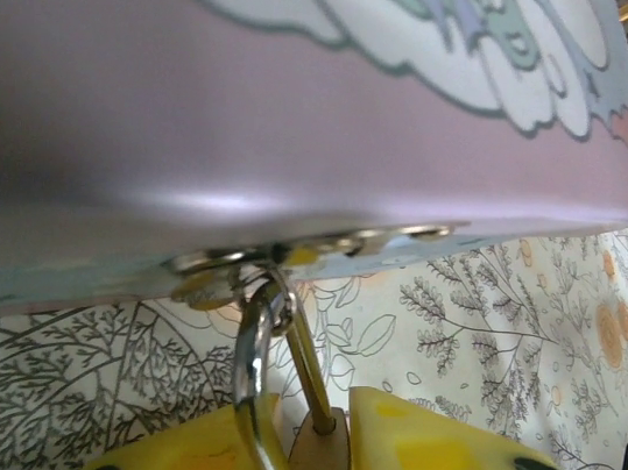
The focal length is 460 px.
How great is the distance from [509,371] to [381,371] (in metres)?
0.080

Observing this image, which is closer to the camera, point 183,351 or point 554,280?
point 183,351

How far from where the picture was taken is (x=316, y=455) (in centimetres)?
9.5

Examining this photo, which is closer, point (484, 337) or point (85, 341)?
point (85, 341)

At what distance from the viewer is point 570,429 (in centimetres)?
20.9

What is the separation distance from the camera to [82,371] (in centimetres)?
8.0

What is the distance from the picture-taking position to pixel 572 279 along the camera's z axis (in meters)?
0.255

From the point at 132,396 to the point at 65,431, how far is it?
0.012 m

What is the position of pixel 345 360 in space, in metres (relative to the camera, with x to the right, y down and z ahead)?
(0.009, 0.035, 0.125)

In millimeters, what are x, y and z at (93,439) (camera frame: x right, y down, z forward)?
(-39, 37, 79)

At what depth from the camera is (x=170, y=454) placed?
70 millimetres

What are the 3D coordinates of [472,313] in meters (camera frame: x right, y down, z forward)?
(0.061, 0.030, 0.175)

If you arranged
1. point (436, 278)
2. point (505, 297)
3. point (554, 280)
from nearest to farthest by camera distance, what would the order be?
point (436, 278) < point (505, 297) < point (554, 280)

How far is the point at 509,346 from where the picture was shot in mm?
189

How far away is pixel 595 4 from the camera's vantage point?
93 millimetres

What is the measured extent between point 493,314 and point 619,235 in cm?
22.3

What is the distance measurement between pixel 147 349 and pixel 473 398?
122 mm

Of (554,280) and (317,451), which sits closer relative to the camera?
(317,451)

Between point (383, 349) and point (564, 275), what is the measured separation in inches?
6.39

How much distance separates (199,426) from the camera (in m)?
0.075

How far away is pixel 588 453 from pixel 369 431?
202 mm

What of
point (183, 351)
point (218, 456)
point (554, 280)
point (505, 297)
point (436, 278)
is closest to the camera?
point (218, 456)

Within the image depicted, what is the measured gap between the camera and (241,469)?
0.064 metres
